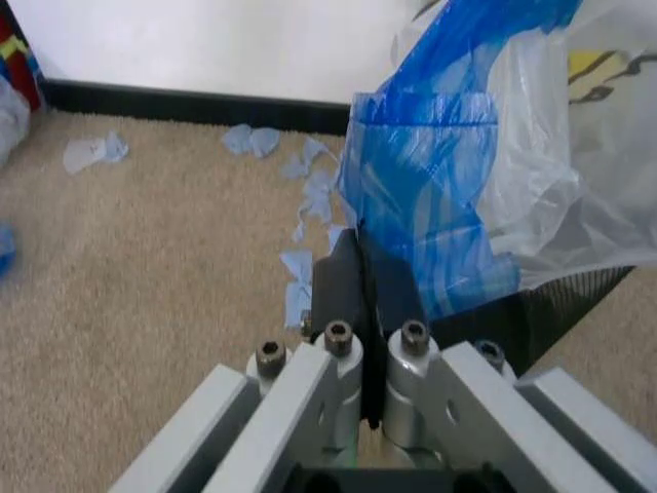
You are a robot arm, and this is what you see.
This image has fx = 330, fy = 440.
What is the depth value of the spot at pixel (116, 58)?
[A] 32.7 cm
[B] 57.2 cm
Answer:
[B] 57.2 cm
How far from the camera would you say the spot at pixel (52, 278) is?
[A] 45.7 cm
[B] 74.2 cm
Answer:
[A] 45.7 cm
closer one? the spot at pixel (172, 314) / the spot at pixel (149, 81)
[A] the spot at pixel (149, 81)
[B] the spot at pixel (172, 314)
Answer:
[B] the spot at pixel (172, 314)
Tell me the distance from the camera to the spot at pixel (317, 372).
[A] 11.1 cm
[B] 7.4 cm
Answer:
[B] 7.4 cm
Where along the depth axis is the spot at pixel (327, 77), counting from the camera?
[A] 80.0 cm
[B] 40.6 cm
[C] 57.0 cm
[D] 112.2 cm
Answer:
[C] 57.0 cm
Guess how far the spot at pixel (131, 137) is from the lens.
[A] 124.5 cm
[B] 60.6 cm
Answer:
[B] 60.6 cm
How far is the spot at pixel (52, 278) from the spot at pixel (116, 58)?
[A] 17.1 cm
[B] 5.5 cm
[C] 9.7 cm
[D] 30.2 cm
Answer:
[D] 30.2 cm
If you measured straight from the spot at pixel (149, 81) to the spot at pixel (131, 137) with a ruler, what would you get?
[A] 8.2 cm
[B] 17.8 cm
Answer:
[A] 8.2 cm
